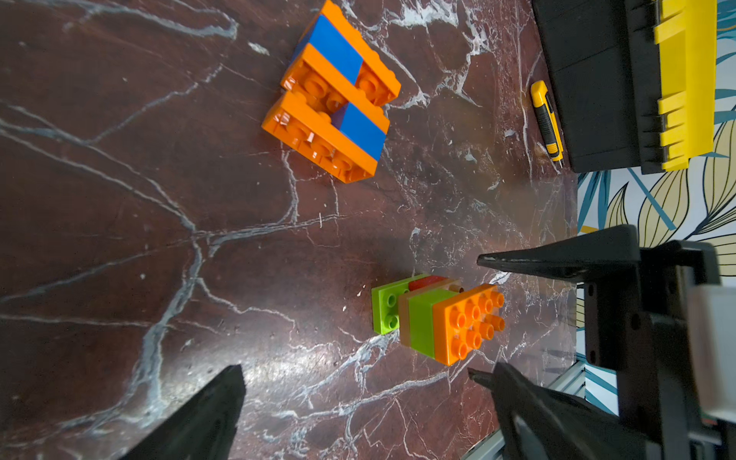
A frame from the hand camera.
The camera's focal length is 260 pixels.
fingertip-to-lime-green oblong lego brick near <384, 293> distance - 99 mm
